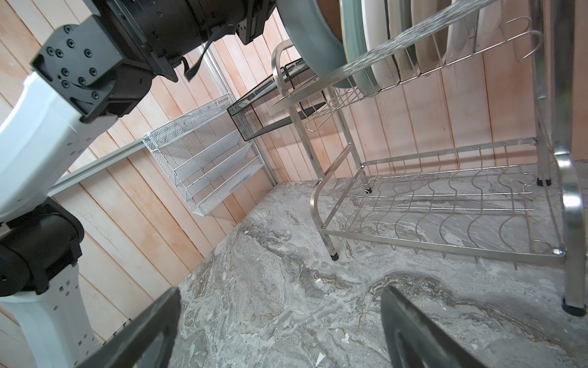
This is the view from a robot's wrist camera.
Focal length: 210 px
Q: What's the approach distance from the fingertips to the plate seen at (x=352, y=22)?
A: approximately 21.6cm
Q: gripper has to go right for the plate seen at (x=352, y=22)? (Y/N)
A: Y
